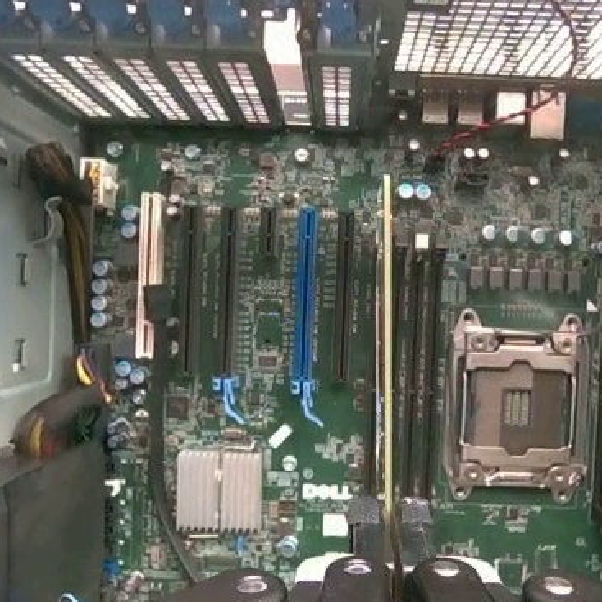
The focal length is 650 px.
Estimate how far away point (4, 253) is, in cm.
27.2
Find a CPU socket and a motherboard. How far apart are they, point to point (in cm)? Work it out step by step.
CPU socket: at (510, 407), depth ≈ 34.7 cm
Motherboard: at (522, 259), depth ≈ 34.6 cm
Gap across the image ≈ 7.9 cm
Depth gap = 34.7 − 34.6 = 0.1 cm
Total distance = √(gap across the image² + depth gap²) = √(7.9² + 0.1²) = 7.9 cm
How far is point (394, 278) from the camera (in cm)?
34.4
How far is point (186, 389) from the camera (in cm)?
34.8
